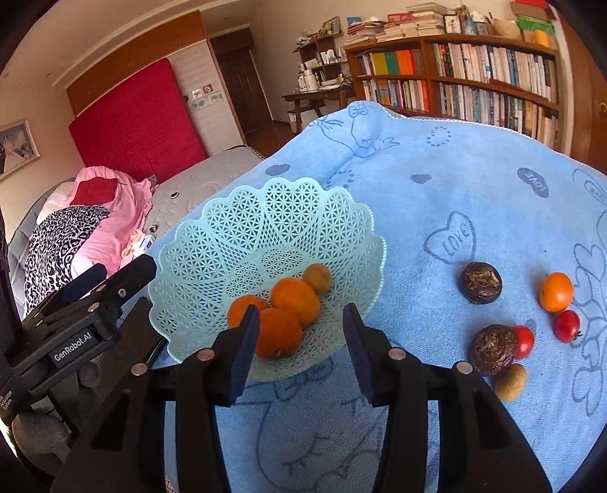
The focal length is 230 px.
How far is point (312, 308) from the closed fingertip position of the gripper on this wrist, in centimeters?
5.2

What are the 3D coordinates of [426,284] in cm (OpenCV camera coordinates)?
(11.2, 3.1, 18.6)

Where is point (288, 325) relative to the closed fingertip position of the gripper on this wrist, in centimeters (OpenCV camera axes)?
(-1.0, 1.4, 2.3)

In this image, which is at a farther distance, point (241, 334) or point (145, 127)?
point (145, 127)

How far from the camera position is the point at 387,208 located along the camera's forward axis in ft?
0.876

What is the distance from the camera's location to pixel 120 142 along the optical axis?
2146 mm

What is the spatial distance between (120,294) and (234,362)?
3.26 inches

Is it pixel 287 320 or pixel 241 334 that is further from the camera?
pixel 287 320

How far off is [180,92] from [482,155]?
3.427 meters

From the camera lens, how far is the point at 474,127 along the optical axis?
1.076 ft

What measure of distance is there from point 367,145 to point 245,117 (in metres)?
5.268

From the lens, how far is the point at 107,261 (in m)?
1.015

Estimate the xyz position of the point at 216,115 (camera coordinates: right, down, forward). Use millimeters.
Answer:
(-1269, -2032, 2936)

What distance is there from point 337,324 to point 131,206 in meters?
1.898

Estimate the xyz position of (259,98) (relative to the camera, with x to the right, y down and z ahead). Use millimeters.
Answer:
(-972, -3552, 4604)

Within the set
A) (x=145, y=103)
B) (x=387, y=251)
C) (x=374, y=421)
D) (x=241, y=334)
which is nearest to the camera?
(x=241, y=334)

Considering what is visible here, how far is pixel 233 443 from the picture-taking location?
0.416 ft

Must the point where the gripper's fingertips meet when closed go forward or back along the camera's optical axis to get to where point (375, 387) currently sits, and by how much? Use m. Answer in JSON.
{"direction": "back", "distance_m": 0.064}

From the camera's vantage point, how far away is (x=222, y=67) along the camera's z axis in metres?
3.737

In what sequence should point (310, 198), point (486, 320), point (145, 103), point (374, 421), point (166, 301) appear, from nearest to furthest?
point (374, 421), point (486, 320), point (166, 301), point (310, 198), point (145, 103)

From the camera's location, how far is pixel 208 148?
311.4cm

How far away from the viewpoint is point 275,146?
314.0 cm

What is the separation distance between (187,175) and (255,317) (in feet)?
7.465

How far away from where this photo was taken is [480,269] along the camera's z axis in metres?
0.154

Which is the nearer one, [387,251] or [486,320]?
[486,320]

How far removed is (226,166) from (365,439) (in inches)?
77.92

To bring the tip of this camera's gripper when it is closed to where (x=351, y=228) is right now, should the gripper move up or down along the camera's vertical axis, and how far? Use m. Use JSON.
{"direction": "up", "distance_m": 0.058}
